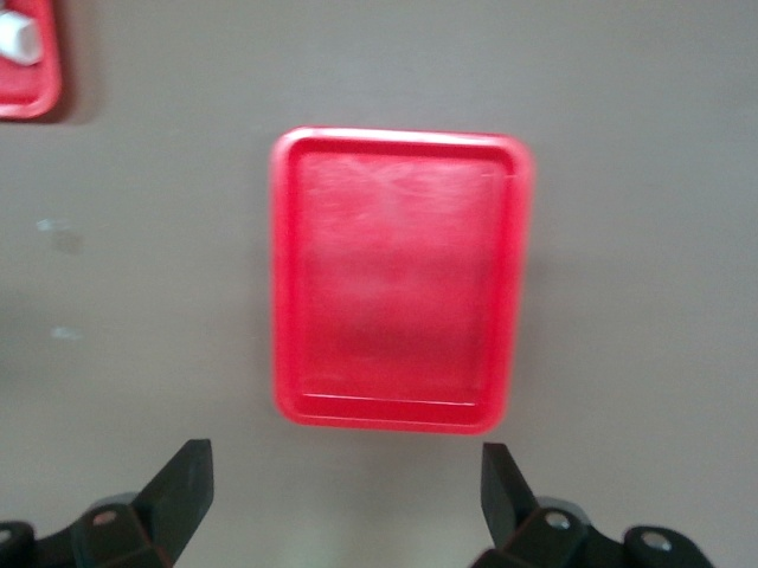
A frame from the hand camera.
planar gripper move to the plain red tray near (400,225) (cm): 4 to the right; 9 up
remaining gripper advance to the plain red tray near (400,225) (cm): 36
